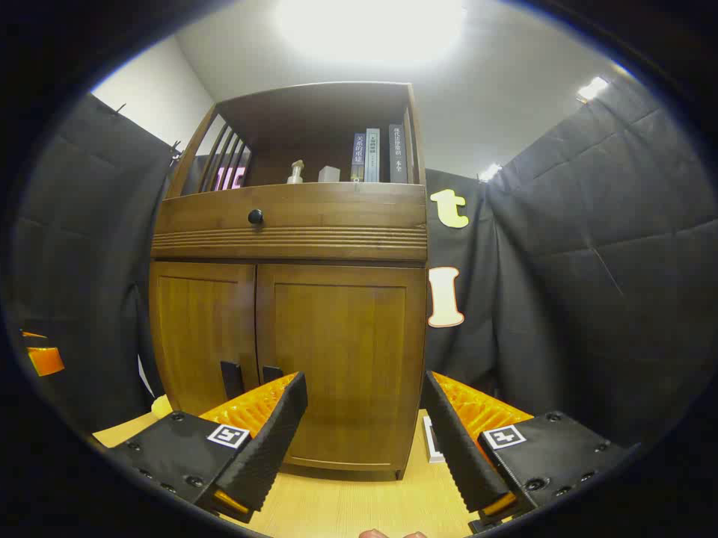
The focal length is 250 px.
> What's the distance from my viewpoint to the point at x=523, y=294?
77.9 centimetres
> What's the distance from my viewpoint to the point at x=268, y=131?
68.7 centimetres
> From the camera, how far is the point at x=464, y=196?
116.4 centimetres
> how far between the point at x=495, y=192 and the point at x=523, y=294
59.4 centimetres
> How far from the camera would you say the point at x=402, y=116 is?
56.5 centimetres
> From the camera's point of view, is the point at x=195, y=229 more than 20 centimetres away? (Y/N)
Y
